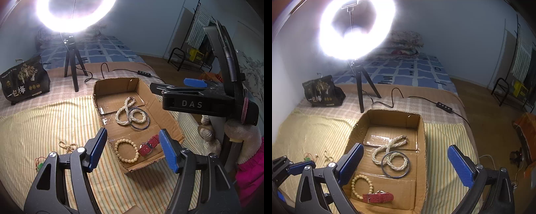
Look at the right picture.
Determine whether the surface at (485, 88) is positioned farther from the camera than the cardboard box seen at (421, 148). yes
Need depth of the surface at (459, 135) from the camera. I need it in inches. 11.7 in
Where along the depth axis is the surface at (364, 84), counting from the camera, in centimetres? 52.6 cm
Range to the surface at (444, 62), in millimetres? 1354 mm
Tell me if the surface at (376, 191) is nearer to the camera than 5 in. no
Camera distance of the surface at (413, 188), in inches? 7.5 in
